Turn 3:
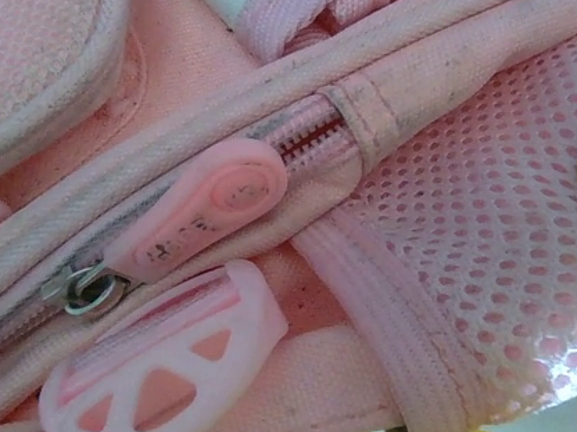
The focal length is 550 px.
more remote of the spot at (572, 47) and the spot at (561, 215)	The spot at (572, 47)
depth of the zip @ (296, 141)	3.5 in
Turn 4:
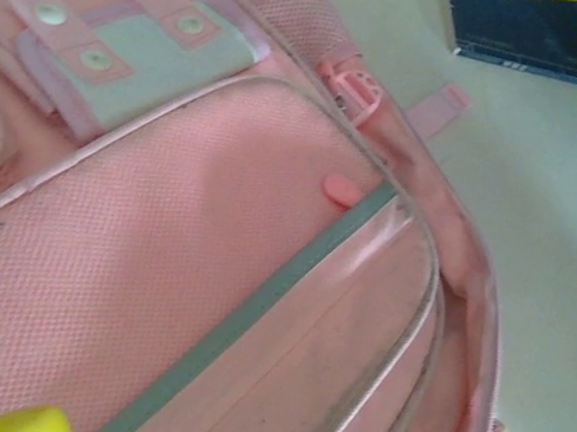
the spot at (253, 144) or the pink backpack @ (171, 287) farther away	The spot at (253, 144)
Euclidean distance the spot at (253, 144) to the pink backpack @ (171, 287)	3.2 in
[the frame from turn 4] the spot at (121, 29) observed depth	11.1 in
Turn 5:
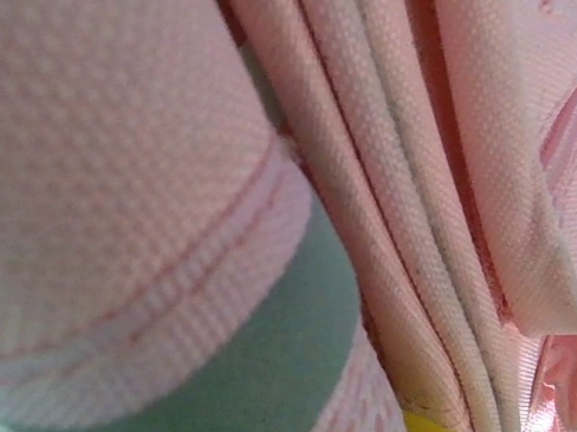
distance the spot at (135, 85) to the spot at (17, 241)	0.6 in
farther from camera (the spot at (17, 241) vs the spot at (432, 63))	The spot at (432, 63)
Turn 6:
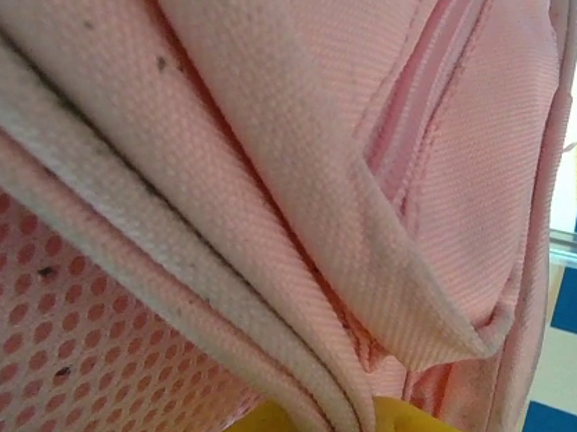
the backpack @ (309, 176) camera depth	2.7 in
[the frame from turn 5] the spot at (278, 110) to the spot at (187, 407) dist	1.7 in
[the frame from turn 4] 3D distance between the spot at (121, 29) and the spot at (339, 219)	5.7 in
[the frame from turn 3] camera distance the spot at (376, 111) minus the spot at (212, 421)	0.8 in
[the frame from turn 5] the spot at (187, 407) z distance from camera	1.9 in
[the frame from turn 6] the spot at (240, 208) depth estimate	2.6 in
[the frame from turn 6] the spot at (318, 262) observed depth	2.9 in
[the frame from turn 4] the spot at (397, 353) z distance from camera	8.9 in
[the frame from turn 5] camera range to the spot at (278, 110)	3.0 in
